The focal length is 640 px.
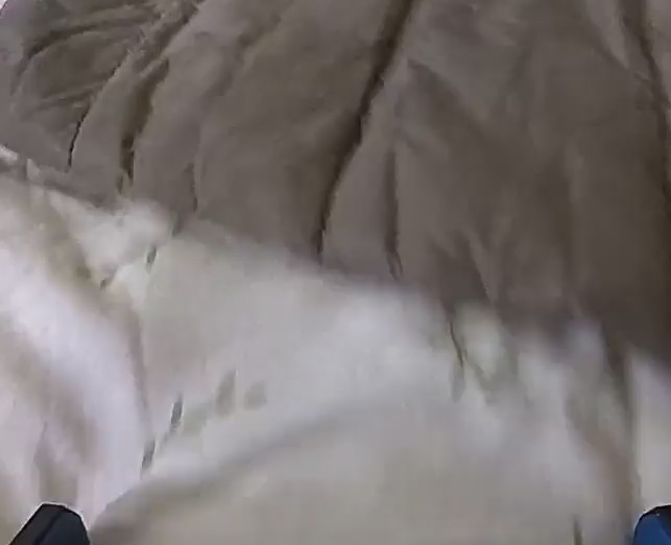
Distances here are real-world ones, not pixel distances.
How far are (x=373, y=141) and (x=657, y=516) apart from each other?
8.3 cm

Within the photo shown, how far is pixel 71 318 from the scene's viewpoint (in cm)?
12.9

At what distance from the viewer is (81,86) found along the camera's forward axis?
0.150m

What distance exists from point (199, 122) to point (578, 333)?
0.088m

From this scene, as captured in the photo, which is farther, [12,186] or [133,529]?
[12,186]

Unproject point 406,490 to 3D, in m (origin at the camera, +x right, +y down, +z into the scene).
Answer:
(0.011, 0.035, 0.100)

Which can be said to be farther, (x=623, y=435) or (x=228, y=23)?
(x=228, y=23)

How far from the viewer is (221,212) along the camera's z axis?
0.126 metres

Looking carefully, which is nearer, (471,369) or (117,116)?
(471,369)

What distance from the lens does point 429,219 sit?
0.112 metres

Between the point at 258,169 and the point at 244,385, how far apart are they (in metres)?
0.042

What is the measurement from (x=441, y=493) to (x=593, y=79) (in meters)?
0.087

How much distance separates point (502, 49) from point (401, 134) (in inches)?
1.30

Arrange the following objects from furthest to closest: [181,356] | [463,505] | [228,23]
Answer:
[228,23] → [181,356] → [463,505]

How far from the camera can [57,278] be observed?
0.449 ft

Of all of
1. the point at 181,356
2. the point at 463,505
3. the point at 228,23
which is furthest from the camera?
the point at 228,23

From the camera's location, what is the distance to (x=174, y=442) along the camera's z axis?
0.110 metres

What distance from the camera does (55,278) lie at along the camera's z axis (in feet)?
0.449

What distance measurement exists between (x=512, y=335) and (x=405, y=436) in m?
0.028

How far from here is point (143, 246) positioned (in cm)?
13.9

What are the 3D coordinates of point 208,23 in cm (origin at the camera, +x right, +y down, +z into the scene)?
(-3.2, -6.3, 15.1)

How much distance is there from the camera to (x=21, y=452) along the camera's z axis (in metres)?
0.111

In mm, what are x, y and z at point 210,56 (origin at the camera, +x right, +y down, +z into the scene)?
(-29, -51, 143)
